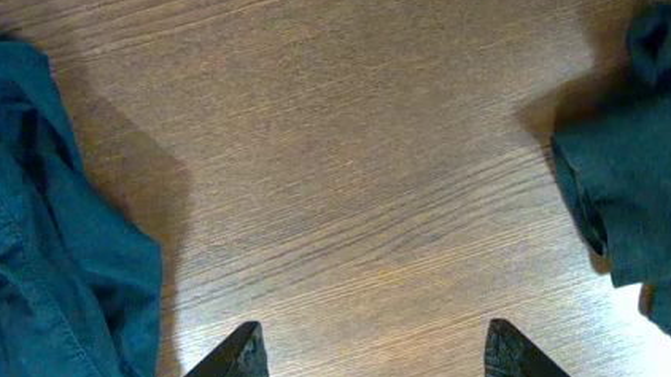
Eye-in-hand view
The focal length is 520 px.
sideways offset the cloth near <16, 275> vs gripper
Left: 19.1 centimeters.
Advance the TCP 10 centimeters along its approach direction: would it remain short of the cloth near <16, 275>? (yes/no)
Yes.
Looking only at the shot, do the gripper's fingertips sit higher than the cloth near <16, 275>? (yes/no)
No.
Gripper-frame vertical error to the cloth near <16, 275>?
Down: 9.8 centimeters.
